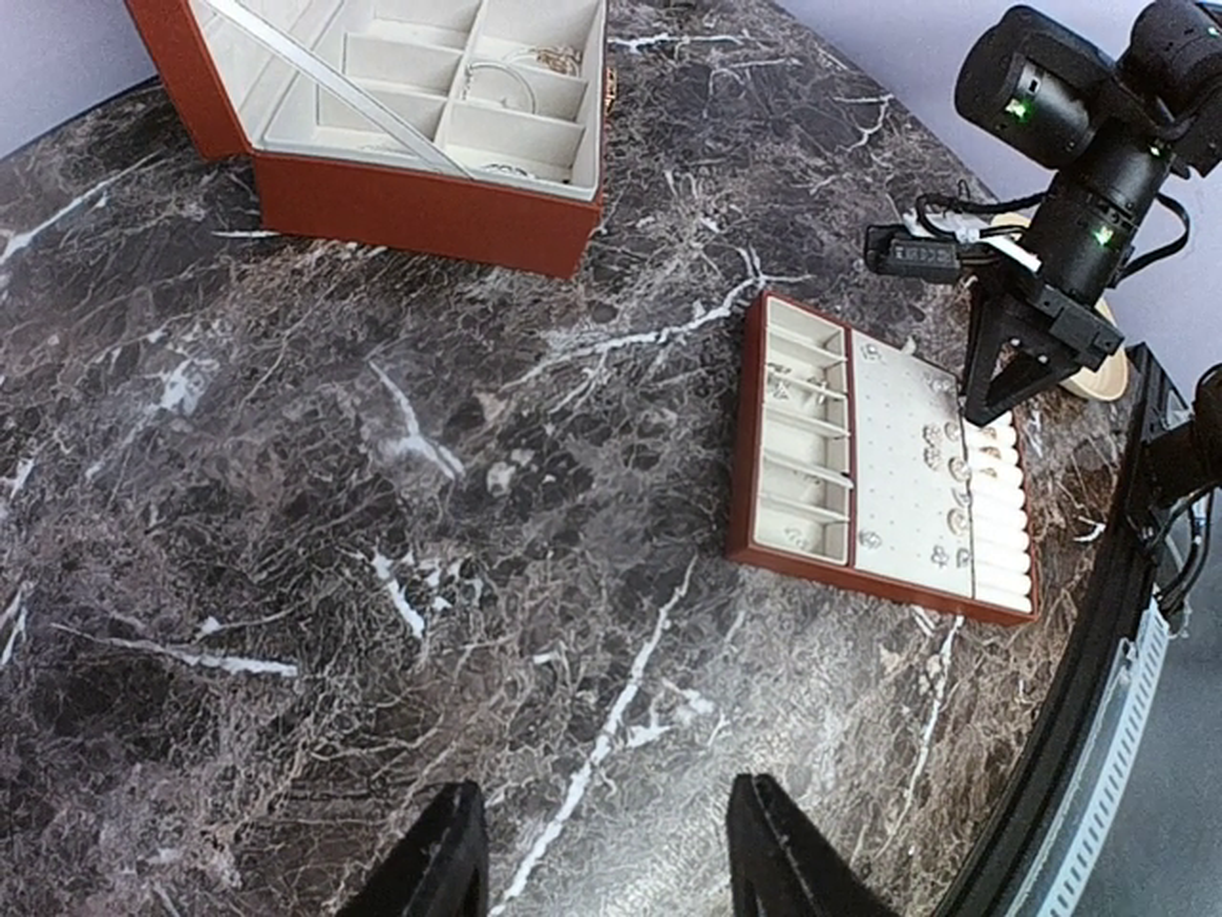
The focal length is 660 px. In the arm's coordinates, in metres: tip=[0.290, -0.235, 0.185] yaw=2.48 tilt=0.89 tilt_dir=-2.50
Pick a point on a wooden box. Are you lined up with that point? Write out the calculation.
Wooden box: at (430, 167)
Spot straight below the gripper: (478, 768)
Offset right in the picture ≈ -0.046 m
Offset up in the picture ≈ 0.252 m
Picture right, in the arm's axes = (cos(yaw), sin(yaw)) = (cos(2.48), sin(2.48)) = (-0.789, 0.614)
Picture up, in the arm's axes = (-sin(yaw), cos(yaw)) = (-0.614, -0.789)
Move = offset right × picture right + offset up × picture up = -0.046 × (-0.789, 0.614) + 0.252 × (-0.614, -0.789) = (-0.118, -0.227) m
Goal = tip + move = (0.290, -0.235) + (-0.118, -0.227) = (0.172, -0.462) m
Distance to move = √((-0.118)² + (-0.227)²) = 0.256 m
Lined up (within 0.02 m)? 0.256 ≥ 0.02, so no
